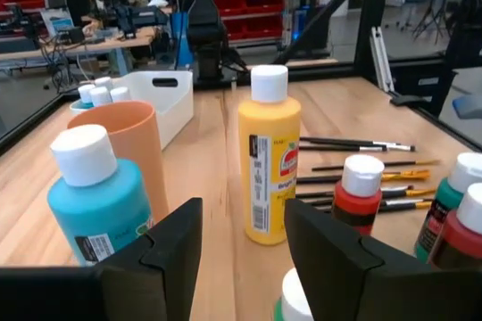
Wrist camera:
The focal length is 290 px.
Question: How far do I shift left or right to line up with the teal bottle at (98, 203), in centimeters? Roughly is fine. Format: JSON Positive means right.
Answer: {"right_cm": -7}

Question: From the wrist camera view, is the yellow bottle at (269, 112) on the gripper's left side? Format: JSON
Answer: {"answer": false}

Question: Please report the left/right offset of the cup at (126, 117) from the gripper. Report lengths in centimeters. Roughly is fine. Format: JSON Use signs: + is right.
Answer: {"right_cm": -10}

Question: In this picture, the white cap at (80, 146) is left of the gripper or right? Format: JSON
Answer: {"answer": "left"}

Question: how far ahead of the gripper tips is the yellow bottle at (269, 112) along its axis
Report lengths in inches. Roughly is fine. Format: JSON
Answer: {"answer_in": 5}

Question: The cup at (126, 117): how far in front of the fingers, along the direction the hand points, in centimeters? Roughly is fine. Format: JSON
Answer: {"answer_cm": 19}

